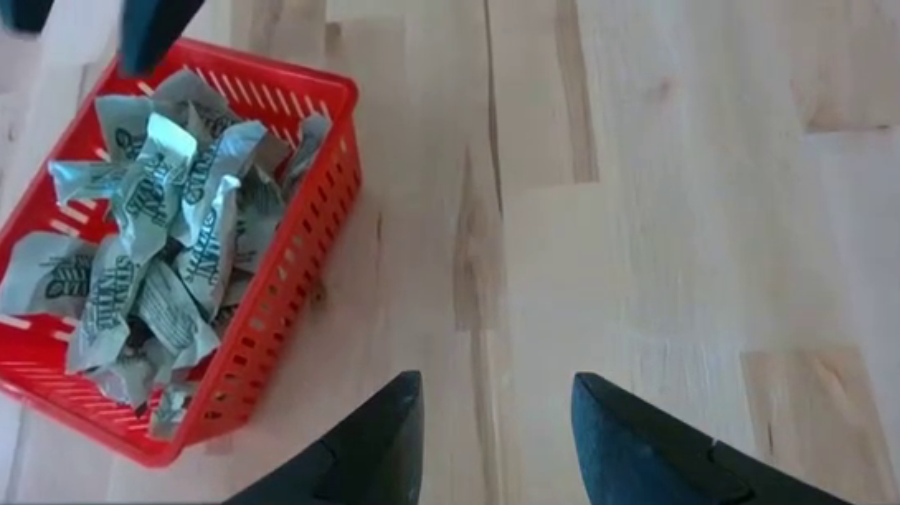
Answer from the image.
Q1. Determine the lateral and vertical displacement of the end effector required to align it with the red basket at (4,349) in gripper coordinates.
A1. Left: 7.3 inches; down: 1.3 inches.

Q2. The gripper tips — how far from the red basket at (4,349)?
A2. 8.2 inches.

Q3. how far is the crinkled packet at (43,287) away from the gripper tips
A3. 7.5 inches.

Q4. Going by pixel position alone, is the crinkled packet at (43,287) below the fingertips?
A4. No.

